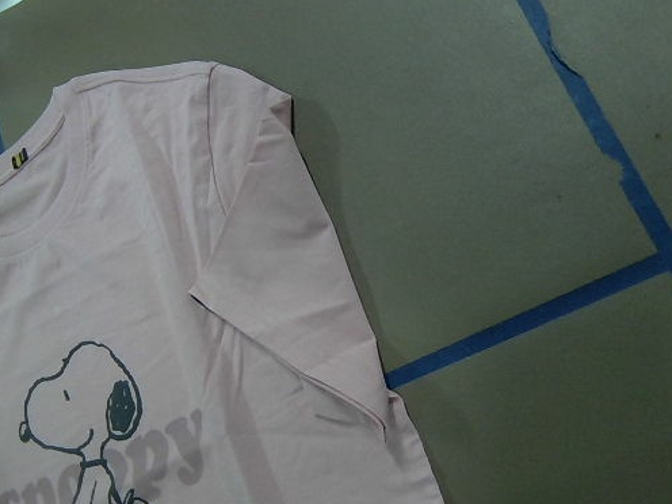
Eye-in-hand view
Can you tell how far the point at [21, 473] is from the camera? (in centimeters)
About 47.4 cm.

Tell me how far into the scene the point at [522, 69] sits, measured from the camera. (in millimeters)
About 350 mm.

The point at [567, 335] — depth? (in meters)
About 0.329 m.

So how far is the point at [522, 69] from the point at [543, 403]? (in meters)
About 0.181 m.

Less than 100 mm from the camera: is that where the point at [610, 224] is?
No.

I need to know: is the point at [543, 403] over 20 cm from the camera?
Yes.

